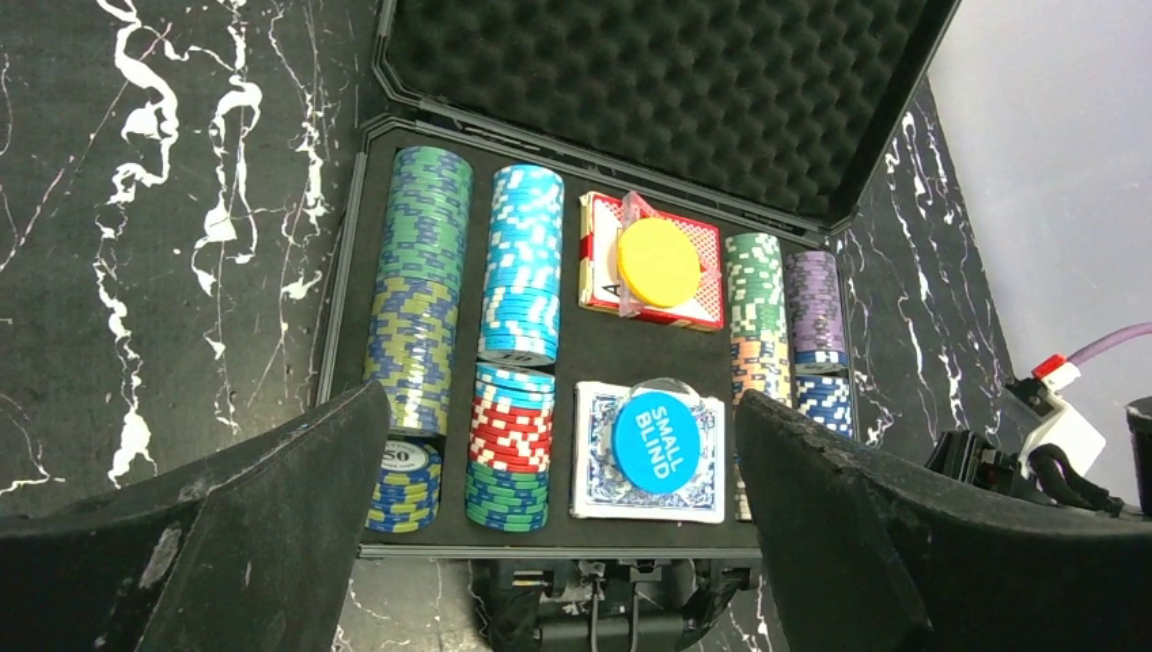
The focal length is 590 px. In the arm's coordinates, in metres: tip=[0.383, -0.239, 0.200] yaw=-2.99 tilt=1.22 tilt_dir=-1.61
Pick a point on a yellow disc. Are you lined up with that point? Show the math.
Yellow disc: at (658, 264)
Where the gripper would land if lowered straight down: (424, 448)
Gap right in the image: about 0.108 m
Gap up in the image: about 0.098 m
Image right, in the arm's axes = (cos(yaw), sin(yaw)) = (cos(-2.99), sin(-2.99)) = (-0.989, -0.151)
Image up, in the arm's axes = (-sin(yaw), cos(yaw)) = (0.151, -0.989)
Move = gap right * image right + gap up * image up = 0.108 * (-0.989, -0.151) + 0.098 * (0.151, -0.989) = (-0.092, -0.113) m
New position = tip + move = (0.383, -0.239) + (-0.092, -0.113) = (0.291, -0.352) m
Distance to move = sqrt((-0.092)^2 + (-0.113)^2) = 0.146 m
Lined up (within 0.02 m)? 0.146 >= 0.02, so no
